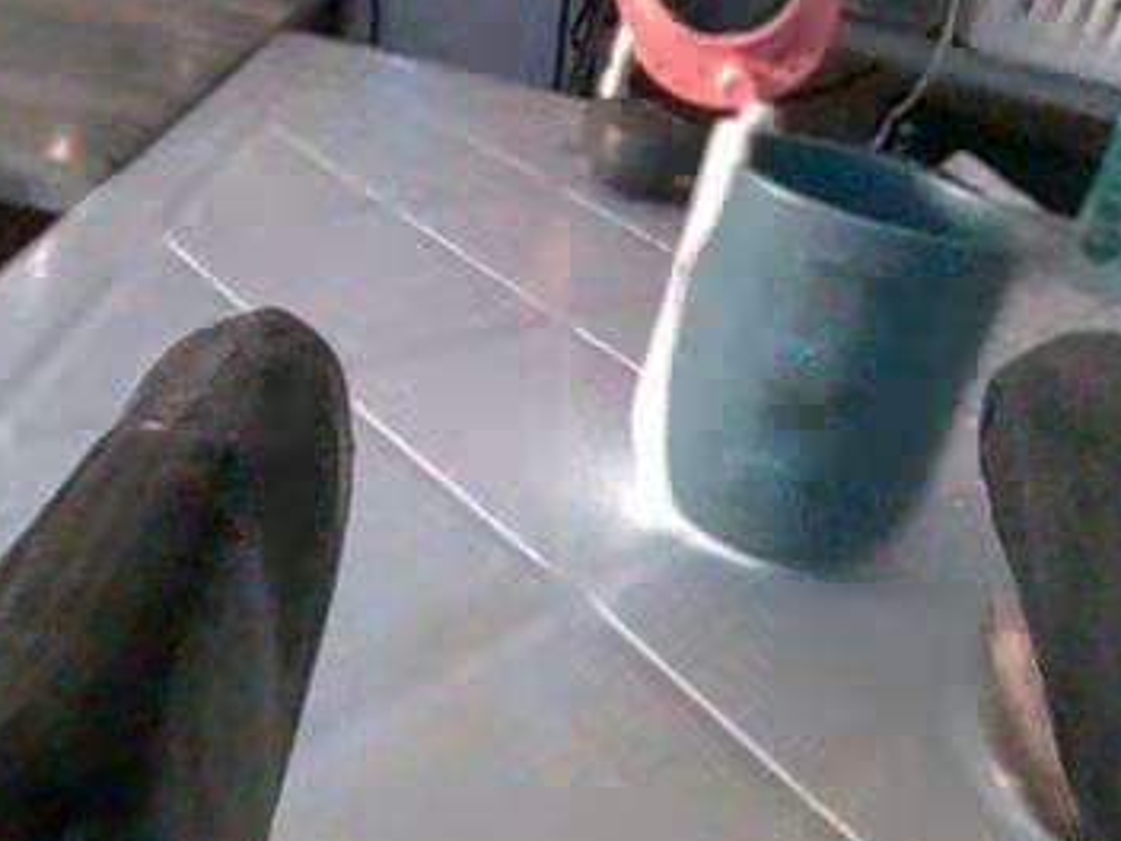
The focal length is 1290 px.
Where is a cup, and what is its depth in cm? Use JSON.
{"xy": [816, 348], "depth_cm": 27.8}
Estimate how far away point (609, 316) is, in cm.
46.3
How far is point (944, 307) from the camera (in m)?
0.27
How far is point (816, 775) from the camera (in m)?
0.26
